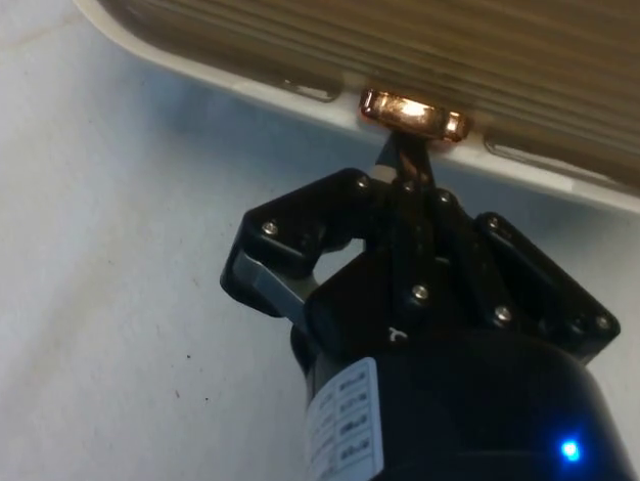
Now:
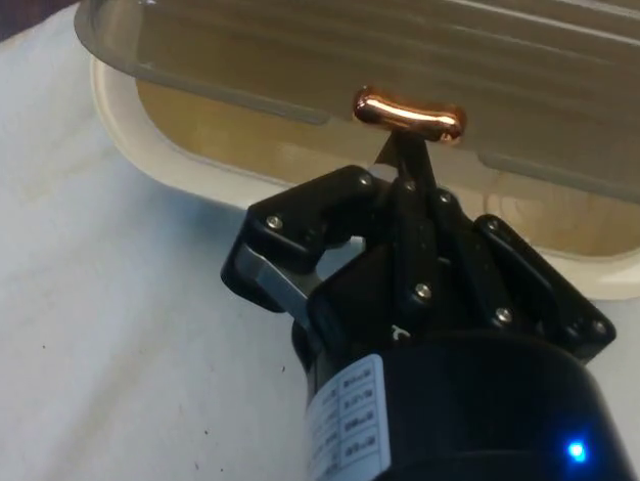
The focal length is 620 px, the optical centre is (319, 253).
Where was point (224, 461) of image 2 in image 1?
[209, 389]
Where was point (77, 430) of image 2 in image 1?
[36, 350]
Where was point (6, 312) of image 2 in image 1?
out of view
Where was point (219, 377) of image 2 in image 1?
[204, 294]
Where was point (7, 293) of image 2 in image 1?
out of view
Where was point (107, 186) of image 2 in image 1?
[70, 60]
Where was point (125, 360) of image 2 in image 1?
[92, 272]
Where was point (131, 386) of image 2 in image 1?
[100, 302]
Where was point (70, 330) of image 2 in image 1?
[26, 233]
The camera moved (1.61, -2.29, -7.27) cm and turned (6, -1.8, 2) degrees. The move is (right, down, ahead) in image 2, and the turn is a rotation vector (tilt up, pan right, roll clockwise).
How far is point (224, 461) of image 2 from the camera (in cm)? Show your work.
In image 1: (209, 389)
Lens distortion: small
Without the rotation = (209, 389) rotated by (-6, 1.8, -2) degrees = (232, 462)
Disparity in x = 232 - 224 = 8 px, too small to triangulate
Depth ≈ 46.4 cm
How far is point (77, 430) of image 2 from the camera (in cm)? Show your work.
In image 1: (36, 350)
Lens distortion: small
Without the rotation = (36, 350) rotated by (-6, 1.8, -2) degrees = (58, 426)
Disparity in x = 58 - 77 = -19 px
Pixels from centre = 58 - 319 = -261 px
Depth = (focal length × move right - pixels from centre × move ahead) / disparity = (620 × 1.61 - (-261) × (-7.27)) / (-19) = (998.2 - 1897.47) / (-19) = -899.27 / (-19) = 47.3 cm
